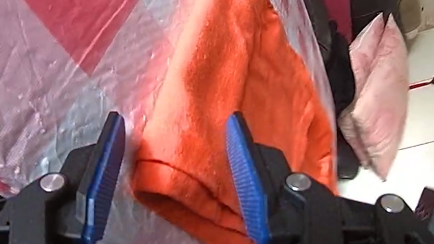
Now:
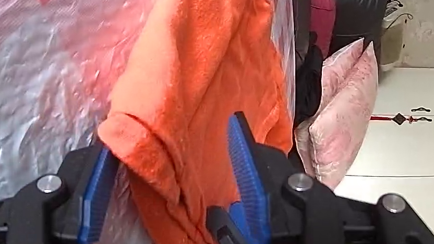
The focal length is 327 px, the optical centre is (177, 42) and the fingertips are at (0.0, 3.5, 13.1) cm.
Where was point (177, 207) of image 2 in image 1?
[224, 220]
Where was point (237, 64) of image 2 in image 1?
[260, 79]
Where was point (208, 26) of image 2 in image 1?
[226, 56]
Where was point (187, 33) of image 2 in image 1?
[208, 69]
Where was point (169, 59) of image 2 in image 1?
[189, 101]
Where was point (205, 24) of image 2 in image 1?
[223, 56]
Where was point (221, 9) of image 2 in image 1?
[233, 37]
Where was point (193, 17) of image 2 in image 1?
[211, 53]
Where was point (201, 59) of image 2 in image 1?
[228, 86]
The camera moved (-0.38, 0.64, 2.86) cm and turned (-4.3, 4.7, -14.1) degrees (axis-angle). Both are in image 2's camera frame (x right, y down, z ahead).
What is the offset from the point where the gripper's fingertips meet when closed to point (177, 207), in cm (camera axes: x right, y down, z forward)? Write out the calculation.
Match in image 1: (224, 220)
Lens distortion: too large to triangulate
Depth by eye ≈ 16.3 cm
Right of the camera ≈ 0.0 cm
Down from the camera ≈ 9.1 cm
From the fingertips = (right, down, depth) − fingertips = (0.0, 9.1, 16.3) − (0.0, 3.5, 13.1) = (0.0, 5.6, 3.2) cm
Would the fingertips close on that exact spot? no
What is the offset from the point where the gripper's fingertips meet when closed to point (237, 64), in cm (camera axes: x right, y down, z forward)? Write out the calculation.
Match in image 1: (260, 79)
Lens distortion: too large to triangulate
Depth by eye ≈ 25.0 cm
Right of the camera = (x − centre x) × depth / focal length = (237 − 177) × 25.0 / 327 = 4.6 cm
Down from the camera = (y − centre y) × depth / focal length = (64 − 42) × 25.0 / 327 = 1.7 cm
From the fingertips = (right, down, depth) − fingertips = (4.6, 1.7, 25.0) − (0.0, 3.5, 13.1) = (4.6, -1.8, 11.9) cm
Would the fingertips close on that exact spot? no
